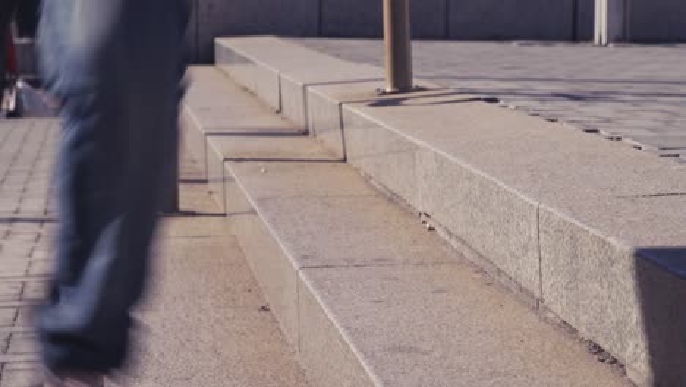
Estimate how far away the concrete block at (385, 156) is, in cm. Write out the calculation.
Edge pixels: (344, 105), (418, 207)
True span ≈ 42.6 cm
Span in pixels = √((418 - 344)² + (207 - 105)²) = 126 px
Focal length ≈ 1480 px
Distance = focal length × true span / span in pixels = 1480 × 42.6 / 126 = 500.4 cm
